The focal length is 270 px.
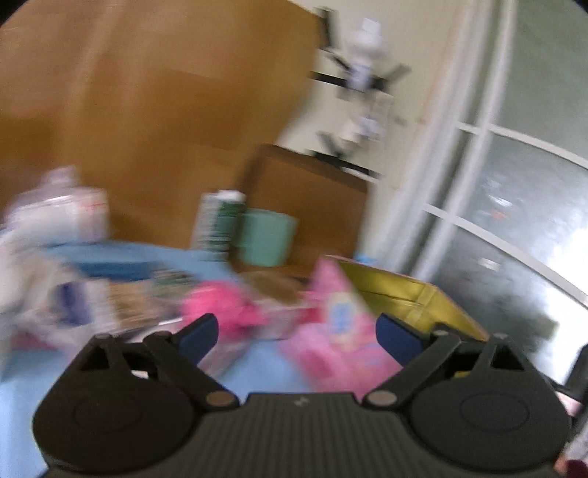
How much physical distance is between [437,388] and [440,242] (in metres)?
0.663

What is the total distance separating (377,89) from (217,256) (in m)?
0.481

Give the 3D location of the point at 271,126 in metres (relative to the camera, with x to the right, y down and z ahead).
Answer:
(-0.056, -0.240, 0.484)

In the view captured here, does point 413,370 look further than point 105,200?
No

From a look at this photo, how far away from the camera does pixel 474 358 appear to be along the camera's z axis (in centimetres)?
7.9

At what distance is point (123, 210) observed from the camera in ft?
1.371

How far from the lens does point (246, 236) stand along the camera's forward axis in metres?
0.515

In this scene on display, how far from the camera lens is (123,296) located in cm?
22.3

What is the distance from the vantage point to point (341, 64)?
0.492m

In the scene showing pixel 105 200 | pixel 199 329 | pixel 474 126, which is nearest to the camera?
pixel 199 329

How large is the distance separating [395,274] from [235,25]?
1.886ft

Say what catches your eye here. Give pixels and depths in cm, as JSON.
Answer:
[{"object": "mint green cup", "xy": [268, 237], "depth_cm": 50.1}, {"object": "brown wooden cabinet", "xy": [312, 205], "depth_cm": 59.0}]

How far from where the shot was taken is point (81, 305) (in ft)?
0.646

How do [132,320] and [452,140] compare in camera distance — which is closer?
[132,320]

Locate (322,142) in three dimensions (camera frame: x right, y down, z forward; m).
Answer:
(0.047, -0.238, 0.563)

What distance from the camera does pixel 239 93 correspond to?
1.372 ft

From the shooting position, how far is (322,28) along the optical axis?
0.427 m

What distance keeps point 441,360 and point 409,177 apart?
74.1cm
